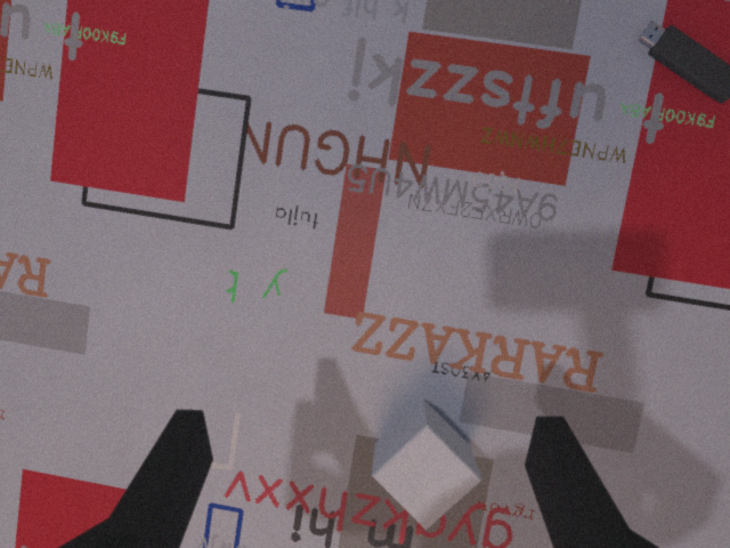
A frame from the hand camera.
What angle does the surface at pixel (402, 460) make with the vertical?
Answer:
about 89 degrees
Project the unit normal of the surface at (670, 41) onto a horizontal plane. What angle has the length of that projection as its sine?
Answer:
about 1 degree
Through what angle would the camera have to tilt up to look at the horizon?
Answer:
about 84 degrees
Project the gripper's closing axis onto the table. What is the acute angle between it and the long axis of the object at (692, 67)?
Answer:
about 34 degrees
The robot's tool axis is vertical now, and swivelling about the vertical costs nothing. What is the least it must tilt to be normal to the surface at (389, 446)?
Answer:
about 90 degrees
